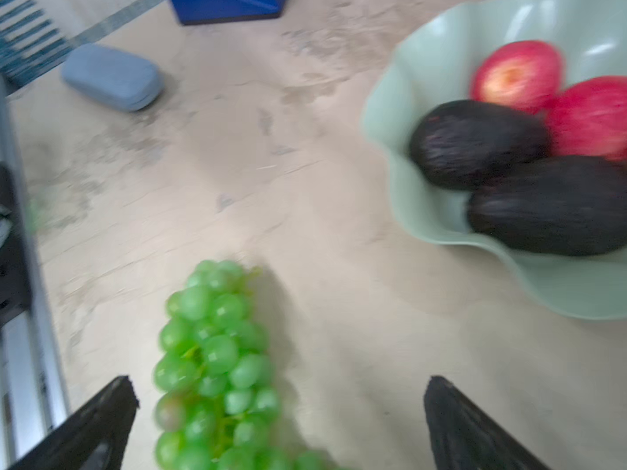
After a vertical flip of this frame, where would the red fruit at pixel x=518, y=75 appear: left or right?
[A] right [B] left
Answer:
[A] right
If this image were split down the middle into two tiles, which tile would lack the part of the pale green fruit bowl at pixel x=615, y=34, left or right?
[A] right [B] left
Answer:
[B] left
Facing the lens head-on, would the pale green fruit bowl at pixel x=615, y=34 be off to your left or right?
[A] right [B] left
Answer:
[B] left
